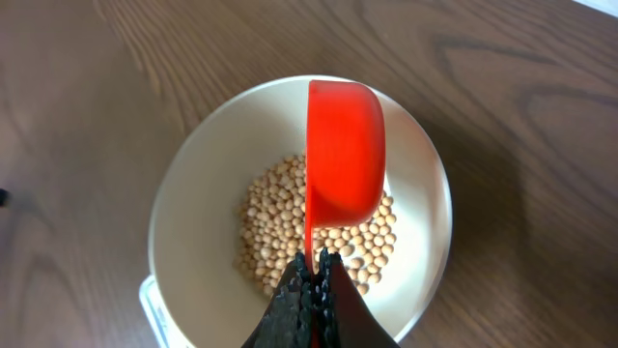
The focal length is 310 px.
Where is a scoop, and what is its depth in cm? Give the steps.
Position in the image: (346, 144)
Edge pixels: (306, 175), (384, 176)
Span in the image = sqrt((384 - 306)^2 + (176 - 175)^2) = 78 px
True span: about 2.6 cm
Distance = focal length * true span / span in the image = 310 * 2.6 / 78 = 10.3 cm
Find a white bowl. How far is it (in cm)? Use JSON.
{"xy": [252, 131], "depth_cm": 22.3}
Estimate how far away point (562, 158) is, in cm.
23.3
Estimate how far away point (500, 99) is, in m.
0.26
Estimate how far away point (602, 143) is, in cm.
22.9
